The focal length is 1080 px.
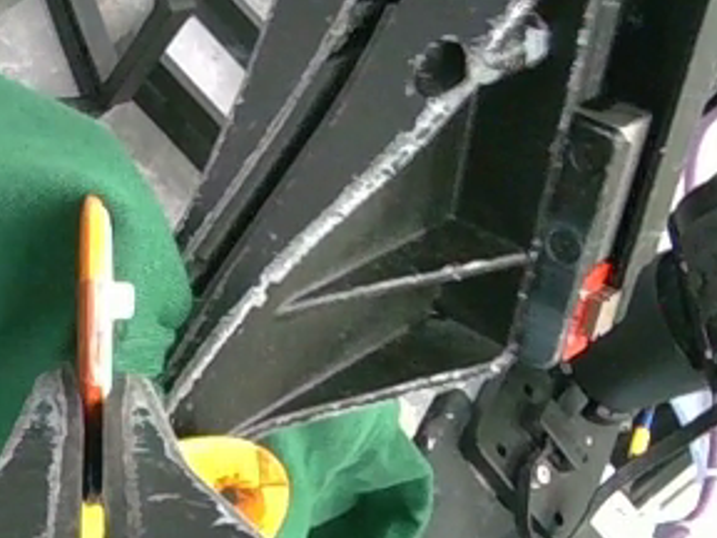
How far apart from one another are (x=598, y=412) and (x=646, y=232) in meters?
0.328

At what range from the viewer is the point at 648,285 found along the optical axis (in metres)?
0.495

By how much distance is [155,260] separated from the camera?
0.525 feet

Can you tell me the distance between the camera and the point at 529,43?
17.7cm

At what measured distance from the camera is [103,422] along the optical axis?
123mm

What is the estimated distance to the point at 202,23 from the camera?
0.449 meters

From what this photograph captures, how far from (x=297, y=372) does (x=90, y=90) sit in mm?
229

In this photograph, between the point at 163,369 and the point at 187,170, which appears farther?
the point at 187,170

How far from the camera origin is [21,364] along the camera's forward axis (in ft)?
0.520

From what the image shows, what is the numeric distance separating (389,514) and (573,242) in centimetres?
13.7

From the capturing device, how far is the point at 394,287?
0.192 metres

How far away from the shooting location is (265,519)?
18.2 cm

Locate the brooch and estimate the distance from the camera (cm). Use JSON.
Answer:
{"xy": [95, 290], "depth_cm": 13.5}

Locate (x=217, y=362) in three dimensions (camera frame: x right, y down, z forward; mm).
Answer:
(-23, 15, 172)

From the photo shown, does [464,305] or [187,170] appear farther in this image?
[187,170]

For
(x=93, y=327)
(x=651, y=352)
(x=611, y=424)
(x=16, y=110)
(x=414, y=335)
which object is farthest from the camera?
(x=611, y=424)

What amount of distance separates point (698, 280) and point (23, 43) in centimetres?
28.0

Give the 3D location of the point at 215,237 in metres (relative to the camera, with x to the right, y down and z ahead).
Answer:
(-0.024, -0.005, 0.179)
